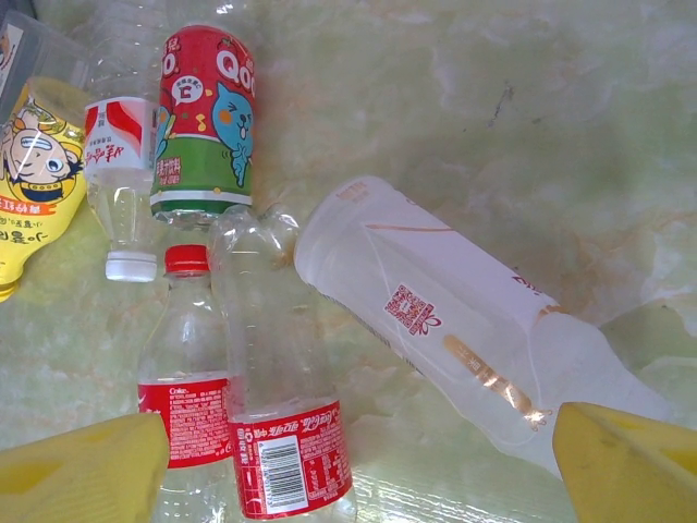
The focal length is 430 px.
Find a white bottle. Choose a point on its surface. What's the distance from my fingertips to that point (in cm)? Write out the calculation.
Where the fingertips would meet: pixel (359, 428), depth ≈ 9.3 cm
White bottle: pixel (457, 327), depth ≈ 17.6 cm
Ahead = object depth - fingertip depth = 17.6 - 9.3 = 8.3 cm
Right of the fingertips ≈ 4.2 cm
Down from the fingertips ≈ -0.9 cm
Straight-line distance = √(ahead² + right² + down²) = √(8.3² + 4.2² + (-0.9)²) = 9.3 cm
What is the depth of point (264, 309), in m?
0.285
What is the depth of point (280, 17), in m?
0.309
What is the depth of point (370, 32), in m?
0.278
